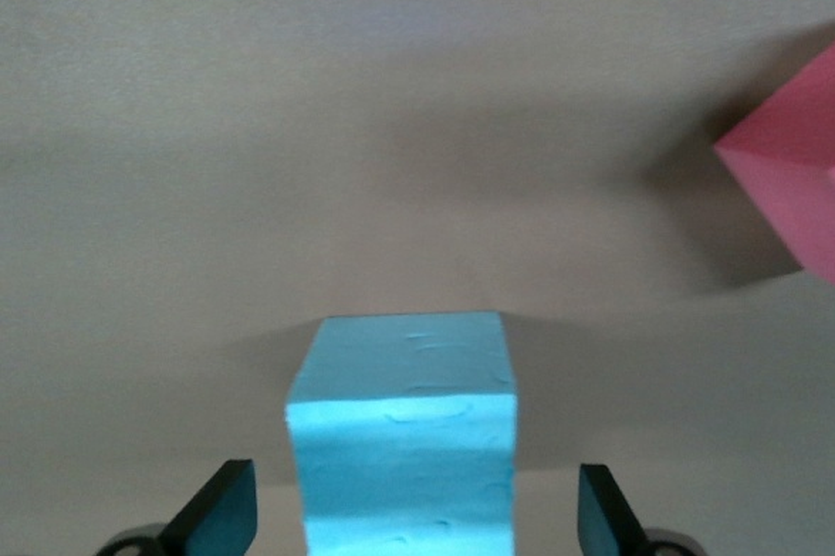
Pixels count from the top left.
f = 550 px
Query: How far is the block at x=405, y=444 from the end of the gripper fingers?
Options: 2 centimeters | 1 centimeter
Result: 2 centimeters
